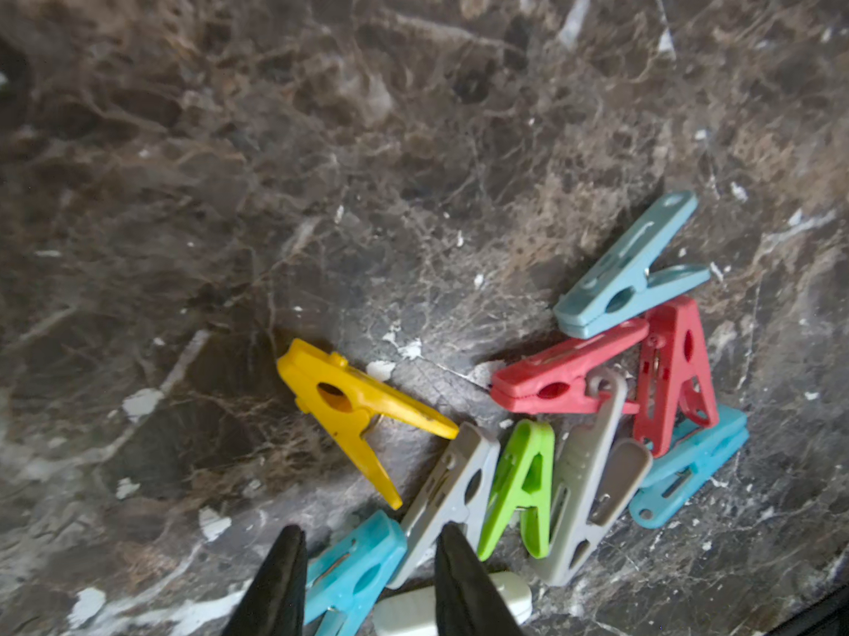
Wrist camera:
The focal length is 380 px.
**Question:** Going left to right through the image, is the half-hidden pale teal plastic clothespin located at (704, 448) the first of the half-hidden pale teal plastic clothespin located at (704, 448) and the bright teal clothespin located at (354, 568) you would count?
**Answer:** no

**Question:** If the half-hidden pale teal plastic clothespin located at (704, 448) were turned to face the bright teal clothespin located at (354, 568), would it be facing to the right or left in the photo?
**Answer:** left

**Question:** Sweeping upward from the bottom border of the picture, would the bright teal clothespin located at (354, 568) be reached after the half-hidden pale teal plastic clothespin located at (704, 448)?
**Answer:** no

